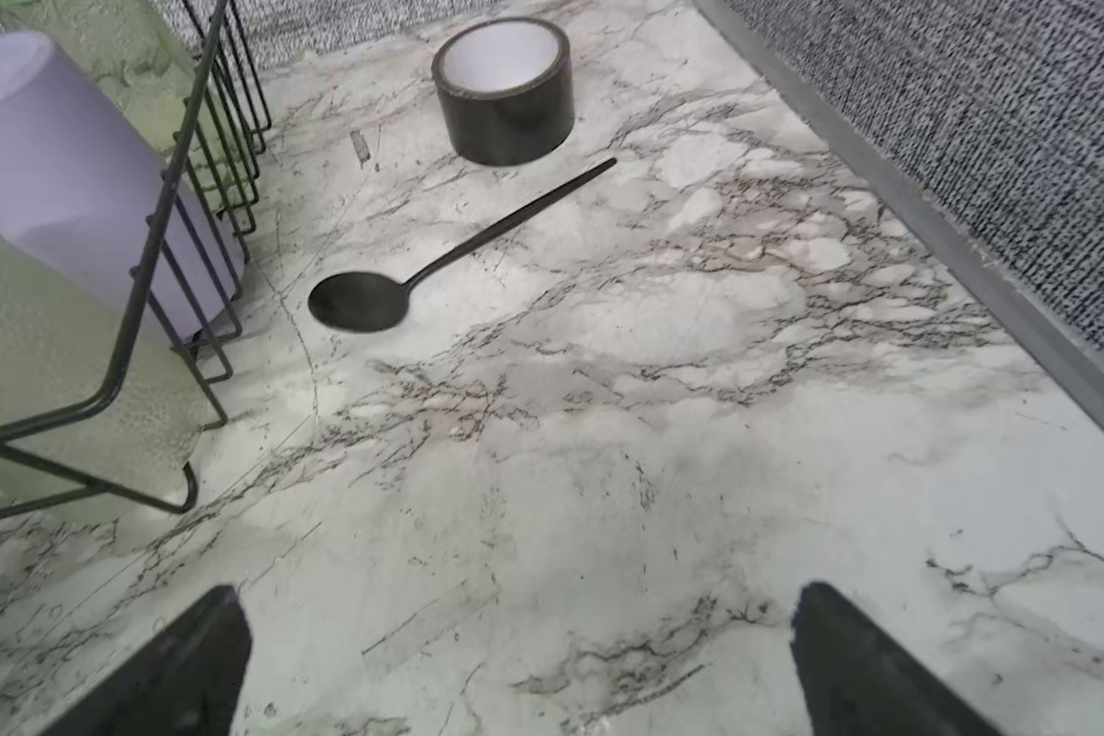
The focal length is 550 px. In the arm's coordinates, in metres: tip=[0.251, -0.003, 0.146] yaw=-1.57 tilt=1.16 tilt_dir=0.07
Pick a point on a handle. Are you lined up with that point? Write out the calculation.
Handle: pixel (508, 222)
Spot straight below the gripper: (576, 715)
Error right in the image ≈ -0.028 m
Error up in the image ≈ 0.233 m
Image right, in the arm's axes = (cos(yaw), sin(yaw)) = (cos(-1.57), sin(-1.57)) = (0.001, -1.000)
Image up, in the arm's axes = (-sin(yaw), cos(yaw)) = (1.000, 0.001)
Move = error right × image right + error up × image up = -0.028 × (0.001, -1.000) + 0.233 × (1.000, 0.001) = (0.233, 0.028) m
Target = tip + move = (0.251, -0.003) + (0.233, 0.028) = (0.484, 0.025) m
Distance to move = √(0.233² + 0.028²) = 0.235 m
Lined up (within 0.02 m)? 0.235 ≥ 0.02, so no
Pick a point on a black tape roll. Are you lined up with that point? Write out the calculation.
Black tape roll: pixel (502, 67)
Spot straight below the gripper: (576, 715)
Error right in the image ≈ -0.030 m
Error up in the image ≈ 0.361 m
Image right, in the arm's axes = (cos(yaw), sin(yaw)) = (cos(-1.57), sin(-1.57)) = (0.001, -1.000)
Image up, in the arm's axes = (-sin(yaw), cos(yaw)) = (1.000, 0.001)
Move = error right × image right + error up × image up = -0.030 × (0.001, -1.000) + 0.361 × (1.000, 0.001) = (0.361, 0.030) m
Target = tip + move = (0.251, -0.003) + (0.361, 0.030) = (0.612, 0.027) m
Distance to move = √(0.361² + 0.030²) = 0.362 m
Lined up (within 0.02 m)? 0.362 ≥ 0.02, so no
